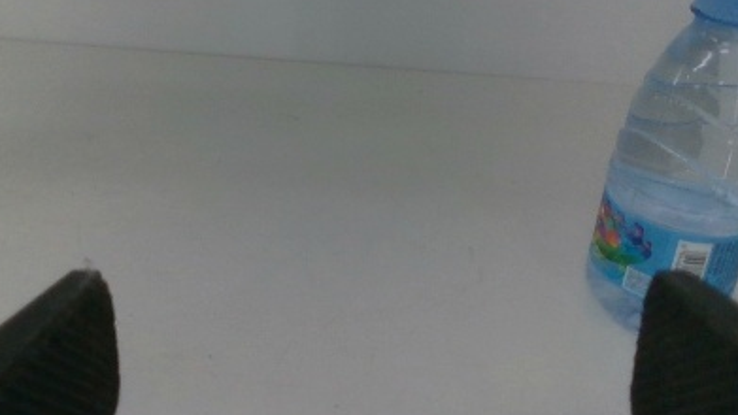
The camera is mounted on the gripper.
Identify whether the bottle seen at (695, 151) is left or right of the gripper in the image.
Answer: right
What depth would a depth sensor at the camera report for the bottle seen at (695, 151)?
Answer: around 35.4 cm
